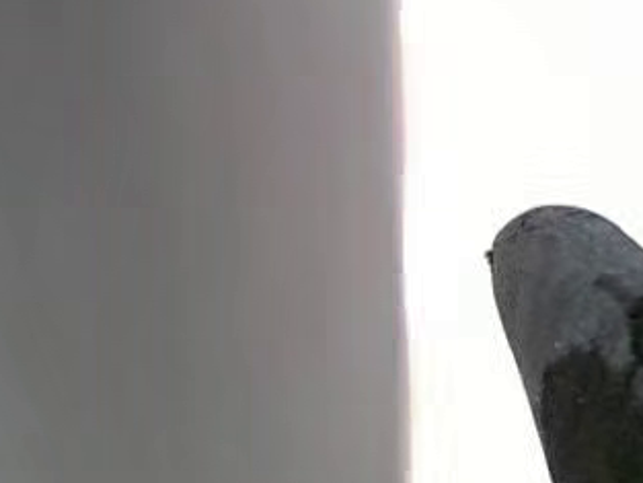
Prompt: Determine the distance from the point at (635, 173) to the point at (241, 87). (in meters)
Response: 0.336 m

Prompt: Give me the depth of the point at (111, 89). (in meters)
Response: 0.041 m

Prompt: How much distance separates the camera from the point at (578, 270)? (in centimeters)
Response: 8.3 cm

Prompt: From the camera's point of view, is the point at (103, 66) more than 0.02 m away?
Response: yes

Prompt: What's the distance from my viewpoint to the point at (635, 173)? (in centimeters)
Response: 35.5 cm

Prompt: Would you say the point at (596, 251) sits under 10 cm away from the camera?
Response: yes

